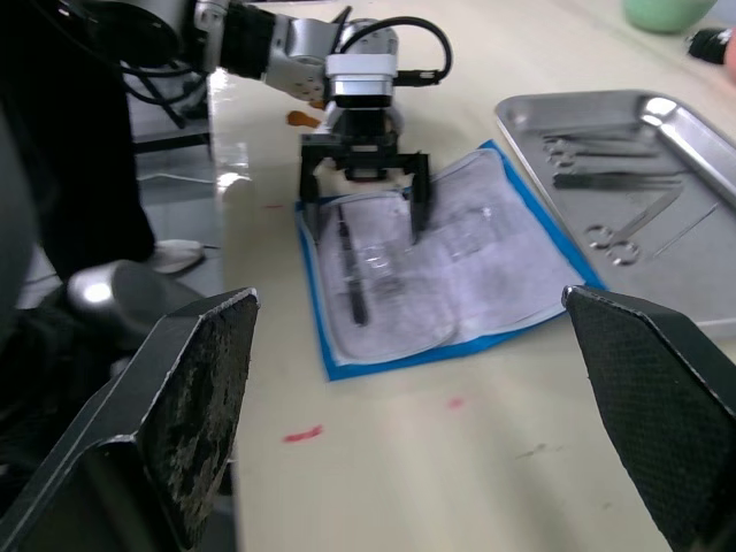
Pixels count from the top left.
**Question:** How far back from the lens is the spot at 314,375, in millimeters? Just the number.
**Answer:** 269

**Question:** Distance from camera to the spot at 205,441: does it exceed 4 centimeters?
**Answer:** yep

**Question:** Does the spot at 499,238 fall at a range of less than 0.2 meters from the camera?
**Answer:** nope

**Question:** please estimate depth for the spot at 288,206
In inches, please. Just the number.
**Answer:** 14.6

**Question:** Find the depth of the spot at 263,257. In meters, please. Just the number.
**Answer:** 0.334

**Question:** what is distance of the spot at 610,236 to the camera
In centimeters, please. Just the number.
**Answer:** 34.1

